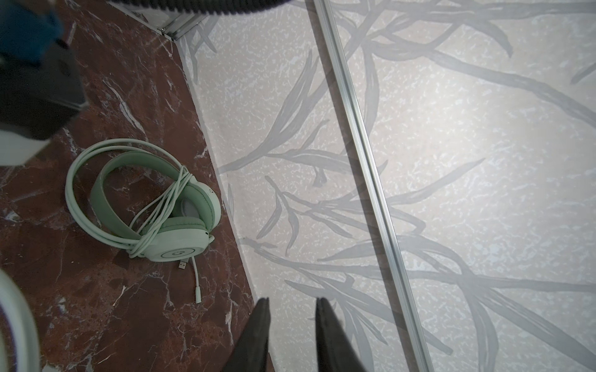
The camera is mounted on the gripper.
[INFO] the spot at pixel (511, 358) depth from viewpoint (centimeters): 43
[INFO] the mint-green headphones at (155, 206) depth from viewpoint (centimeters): 40
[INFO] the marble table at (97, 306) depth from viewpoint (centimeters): 29
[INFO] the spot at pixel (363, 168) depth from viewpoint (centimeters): 45
